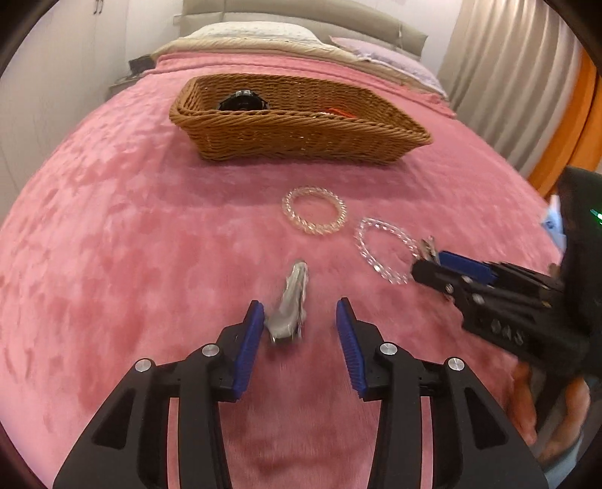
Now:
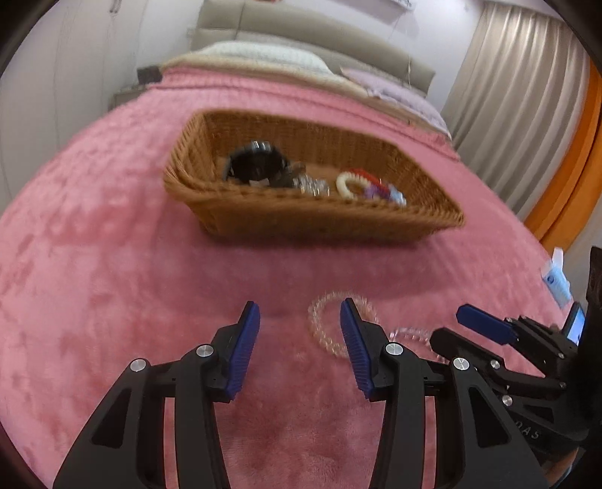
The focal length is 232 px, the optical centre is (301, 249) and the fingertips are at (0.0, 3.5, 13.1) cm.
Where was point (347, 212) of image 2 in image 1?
[317, 121]
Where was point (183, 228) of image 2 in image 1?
[184, 158]
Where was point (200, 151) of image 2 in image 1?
[196, 103]
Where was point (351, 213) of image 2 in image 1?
[320, 122]
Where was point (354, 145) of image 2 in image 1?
[332, 93]
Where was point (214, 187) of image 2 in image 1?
[205, 112]
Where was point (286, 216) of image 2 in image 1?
[267, 132]
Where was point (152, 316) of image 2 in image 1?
[159, 210]
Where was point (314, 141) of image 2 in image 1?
[294, 92]
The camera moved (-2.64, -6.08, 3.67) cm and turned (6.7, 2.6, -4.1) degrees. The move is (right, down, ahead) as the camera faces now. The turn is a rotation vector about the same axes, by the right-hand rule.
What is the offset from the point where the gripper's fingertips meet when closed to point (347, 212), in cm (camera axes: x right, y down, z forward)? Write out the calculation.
In image 1: (317, 121)
Lens distortion: too large to triangulate
Depth by eye ~ 14.7 cm
Right of the camera = (x - centre x) * depth / focal length = (347 - 301) * 14.7 / 232 = 2.9 cm
Down from the camera = (y - centre y) * depth / focal length = (212 - 249) * 14.7 / 232 = -2.3 cm
From the fingertips = (right, down, depth) - fingertips = (2.9, -2.3, 14.7) - (0.0, 3.5, 13.1) = (2.9, -5.8, 1.6) cm
If I closed now, would that point be between the fingertips? no
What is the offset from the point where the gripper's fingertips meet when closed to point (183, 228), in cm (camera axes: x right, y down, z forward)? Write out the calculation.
In image 1: (184, 158)
Lens distortion: too large to triangulate
Depth by eye ~ 16.8 cm
Right of the camera ~ -9.4 cm
Down from the camera ~ -1.6 cm
From the fingertips = (right, down, depth) - fingertips = (-9.4, -1.6, 16.8) - (0.0, 3.5, 13.1) = (-9.4, -5.1, 3.7) cm
If I closed now, would that point be between the fingertips? no
